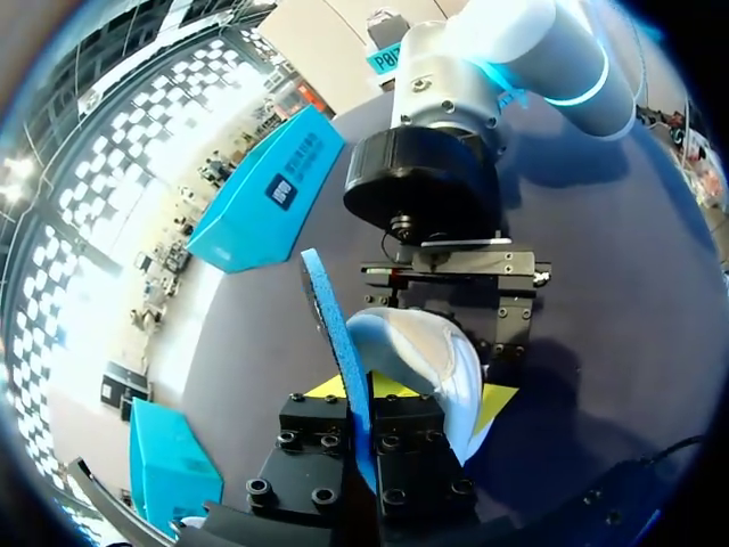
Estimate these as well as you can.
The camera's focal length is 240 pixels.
The camera sees point (x=246, y=435) at a depth of 10 in.
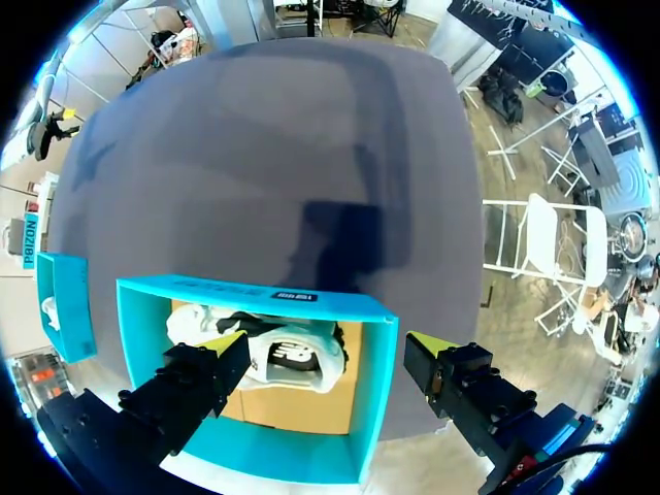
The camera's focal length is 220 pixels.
The camera sees point (x=385, y=360) at a depth of 8 in.
